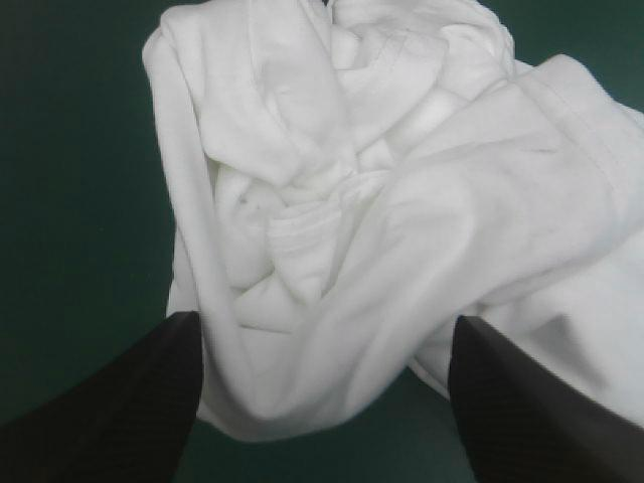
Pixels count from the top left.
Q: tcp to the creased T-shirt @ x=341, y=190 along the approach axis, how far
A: 4.7 centimetres.
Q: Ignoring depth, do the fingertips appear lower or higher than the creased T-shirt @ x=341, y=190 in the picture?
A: Lower.
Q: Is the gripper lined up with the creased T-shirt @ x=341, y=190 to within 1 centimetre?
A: No.
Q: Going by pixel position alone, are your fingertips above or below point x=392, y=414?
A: Above.
